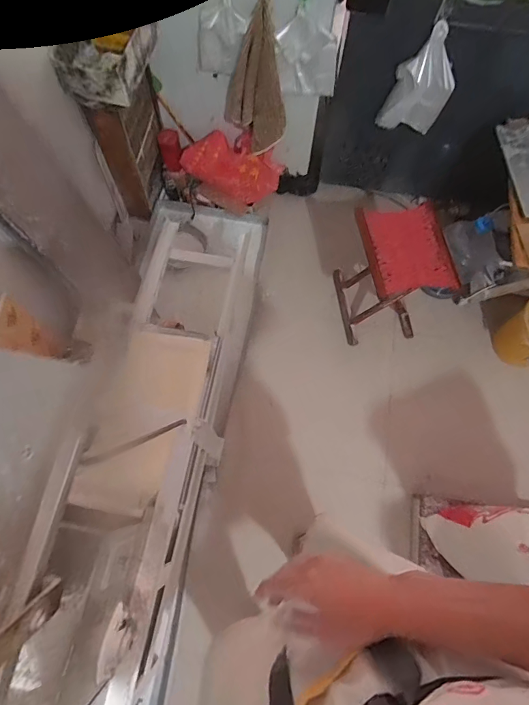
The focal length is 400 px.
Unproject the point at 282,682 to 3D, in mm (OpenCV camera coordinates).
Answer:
(21, 384, 462)

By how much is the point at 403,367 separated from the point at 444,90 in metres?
0.984

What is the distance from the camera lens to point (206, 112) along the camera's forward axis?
1603 mm

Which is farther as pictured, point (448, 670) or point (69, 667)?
point (69, 667)

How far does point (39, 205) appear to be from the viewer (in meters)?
1.103

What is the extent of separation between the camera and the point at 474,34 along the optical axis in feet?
4.705

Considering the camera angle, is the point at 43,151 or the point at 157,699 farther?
the point at 157,699

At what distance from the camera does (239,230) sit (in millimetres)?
1882

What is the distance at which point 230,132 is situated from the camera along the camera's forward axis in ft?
5.390

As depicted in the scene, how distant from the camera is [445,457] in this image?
1.561 metres

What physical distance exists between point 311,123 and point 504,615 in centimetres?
171.9

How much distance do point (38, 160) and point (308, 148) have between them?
1.103 meters

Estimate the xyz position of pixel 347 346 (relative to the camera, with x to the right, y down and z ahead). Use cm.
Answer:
(35.5, -2.5, 170.0)

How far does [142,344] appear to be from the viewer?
1.159 meters

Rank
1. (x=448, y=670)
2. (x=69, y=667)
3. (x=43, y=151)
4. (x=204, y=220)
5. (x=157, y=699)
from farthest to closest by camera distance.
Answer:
(x=204, y=220), (x=157, y=699), (x=43, y=151), (x=69, y=667), (x=448, y=670)

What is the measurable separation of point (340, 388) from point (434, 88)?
1.080 m

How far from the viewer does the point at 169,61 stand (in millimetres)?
1414

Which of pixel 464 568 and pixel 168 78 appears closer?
pixel 464 568

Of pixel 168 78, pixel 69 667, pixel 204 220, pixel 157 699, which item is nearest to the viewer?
pixel 69 667

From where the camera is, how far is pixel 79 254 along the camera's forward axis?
1311mm

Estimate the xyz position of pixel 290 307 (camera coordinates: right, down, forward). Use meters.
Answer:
(0.109, -0.190, 1.685)

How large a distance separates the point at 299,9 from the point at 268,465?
1487 millimetres

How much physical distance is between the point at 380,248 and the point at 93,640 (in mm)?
1270
